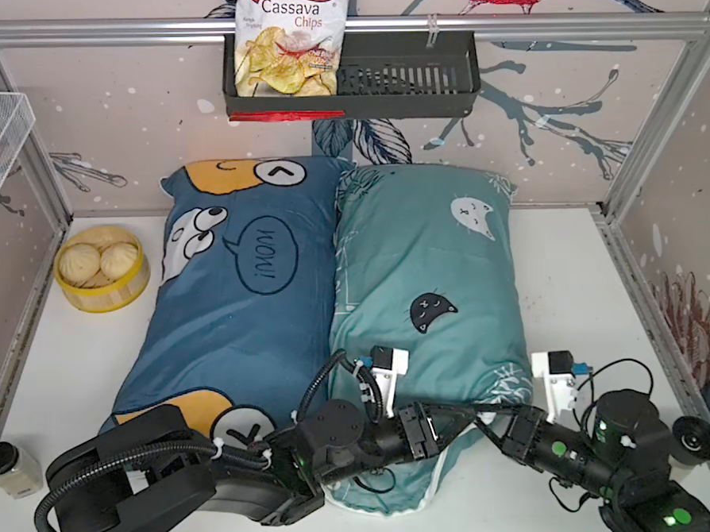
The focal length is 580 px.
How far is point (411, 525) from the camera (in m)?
0.83
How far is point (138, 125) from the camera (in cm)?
112.5
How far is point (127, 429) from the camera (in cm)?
50.3
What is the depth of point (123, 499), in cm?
47.2
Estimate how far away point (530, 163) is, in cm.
120.8
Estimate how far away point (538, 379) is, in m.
0.71
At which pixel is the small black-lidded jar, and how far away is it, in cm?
(2, 456), 79.8 cm
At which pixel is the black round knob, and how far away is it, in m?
(692, 440), 0.789 m
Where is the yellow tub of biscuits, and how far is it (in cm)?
(99, 269), 108.6 cm
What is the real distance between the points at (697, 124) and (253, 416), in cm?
90.3
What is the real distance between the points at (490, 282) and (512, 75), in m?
0.40
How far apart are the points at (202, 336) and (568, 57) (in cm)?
79.6
